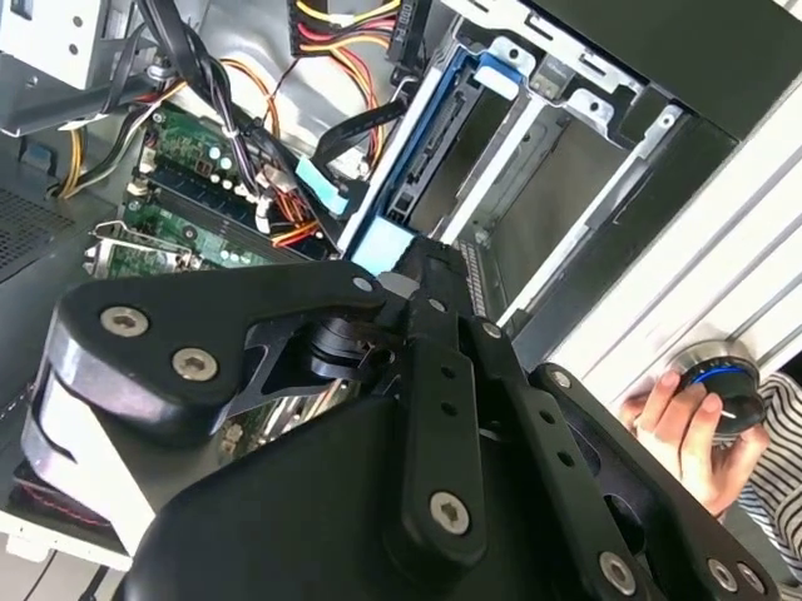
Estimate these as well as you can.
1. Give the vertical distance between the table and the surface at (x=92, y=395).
30.8 centimetres
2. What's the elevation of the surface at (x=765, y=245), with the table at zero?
0.0 centimetres
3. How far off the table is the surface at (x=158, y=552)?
32.6 centimetres
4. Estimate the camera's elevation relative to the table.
35.6 centimetres
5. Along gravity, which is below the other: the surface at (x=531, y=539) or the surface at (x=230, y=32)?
the surface at (x=230, y=32)
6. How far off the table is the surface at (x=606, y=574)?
31.7 centimetres
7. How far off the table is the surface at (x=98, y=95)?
8.7 centimetres
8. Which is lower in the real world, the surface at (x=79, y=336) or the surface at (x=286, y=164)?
the surface at (x=286, y=164)
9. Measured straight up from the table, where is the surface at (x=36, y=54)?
16.0 centimetres
